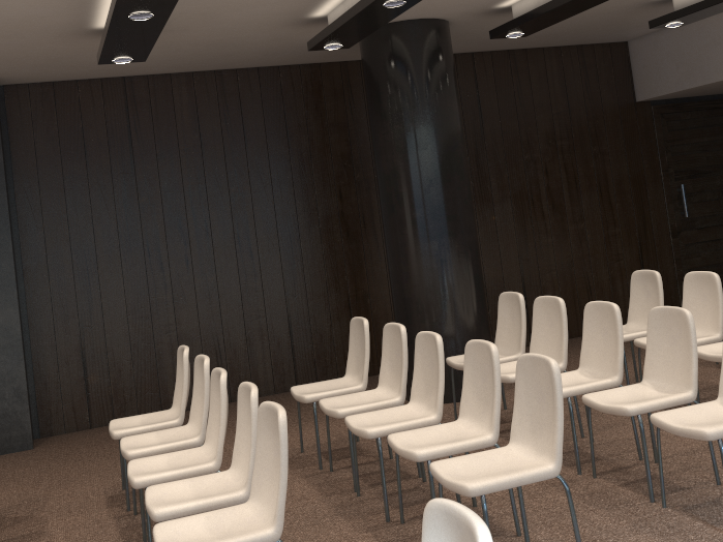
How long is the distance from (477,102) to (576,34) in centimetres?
123

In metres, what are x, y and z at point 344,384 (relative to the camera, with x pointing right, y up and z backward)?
(-0.12, -0.78, -6.44)

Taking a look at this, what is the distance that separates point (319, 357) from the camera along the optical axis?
29.4ft

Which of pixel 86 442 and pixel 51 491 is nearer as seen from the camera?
pixel 51 491

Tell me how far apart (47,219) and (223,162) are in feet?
5.56

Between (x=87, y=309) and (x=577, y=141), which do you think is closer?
(x=87, y=309)

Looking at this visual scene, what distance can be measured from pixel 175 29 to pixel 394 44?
1.84 meters

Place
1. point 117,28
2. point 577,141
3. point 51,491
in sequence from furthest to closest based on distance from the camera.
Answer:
point 577,141, point 51,491, point 117,28

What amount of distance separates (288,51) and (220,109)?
3.18 ft

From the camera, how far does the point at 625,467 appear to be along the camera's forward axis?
5.39m

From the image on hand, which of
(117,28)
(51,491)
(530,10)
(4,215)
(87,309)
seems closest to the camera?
(117,28)

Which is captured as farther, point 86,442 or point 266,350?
point 266,350

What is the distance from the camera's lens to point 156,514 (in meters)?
4.00

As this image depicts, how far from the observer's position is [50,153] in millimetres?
8074

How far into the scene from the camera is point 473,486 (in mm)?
3838

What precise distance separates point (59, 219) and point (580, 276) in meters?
5.42

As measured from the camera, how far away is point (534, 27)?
7148 millimetres

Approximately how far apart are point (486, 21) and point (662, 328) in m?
3.67

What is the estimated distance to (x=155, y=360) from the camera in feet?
27.7

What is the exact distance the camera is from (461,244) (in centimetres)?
752

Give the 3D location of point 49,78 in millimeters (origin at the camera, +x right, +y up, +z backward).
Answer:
(-2788, 1712, -7879)

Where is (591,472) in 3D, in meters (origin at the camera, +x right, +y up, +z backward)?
(1.30, -1.13, -5.37)

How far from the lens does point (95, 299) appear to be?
8253mm
